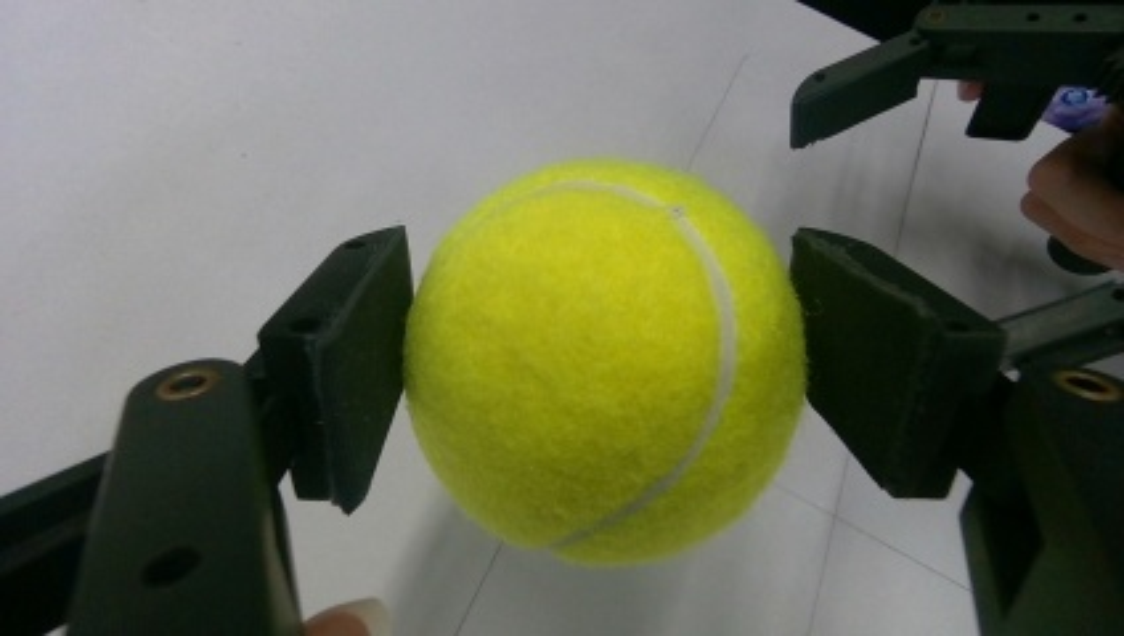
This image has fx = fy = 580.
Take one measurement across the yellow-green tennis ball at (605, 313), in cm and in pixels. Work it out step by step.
Real span ~ 5.7 cm
Endpoints: (605, 160), (605, 563)
Span in the image = 563 - 160 = 403 px
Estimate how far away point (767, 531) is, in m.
0.179
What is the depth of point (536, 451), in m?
0.071
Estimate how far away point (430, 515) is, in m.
0.159
